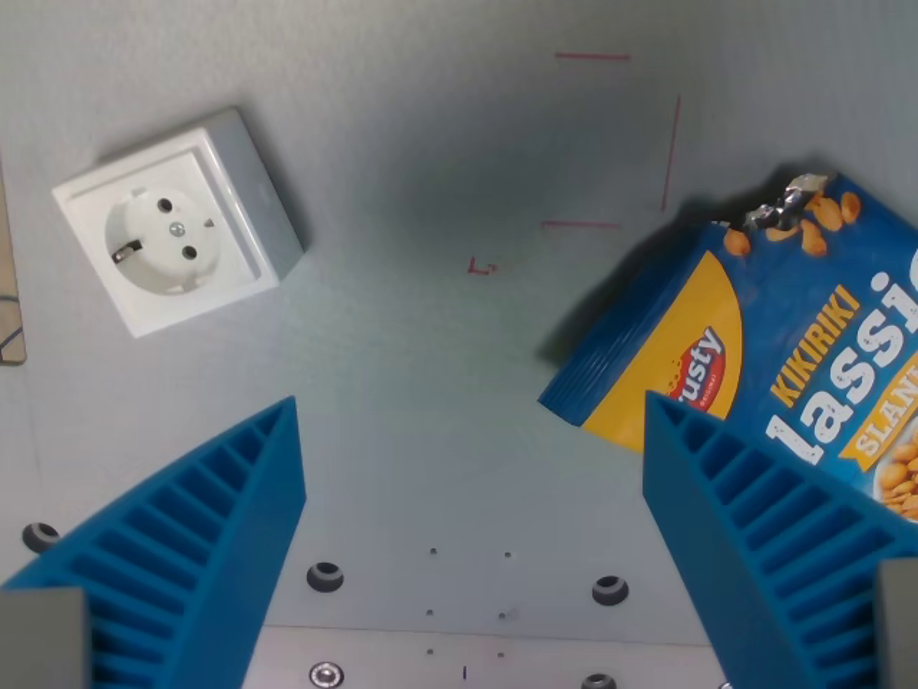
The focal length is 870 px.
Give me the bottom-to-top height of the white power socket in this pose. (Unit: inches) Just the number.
2.0

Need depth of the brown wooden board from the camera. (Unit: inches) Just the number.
15.0

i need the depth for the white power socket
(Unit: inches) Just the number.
12.8

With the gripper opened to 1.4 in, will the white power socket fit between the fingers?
No.

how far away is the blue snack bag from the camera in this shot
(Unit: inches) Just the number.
13.6

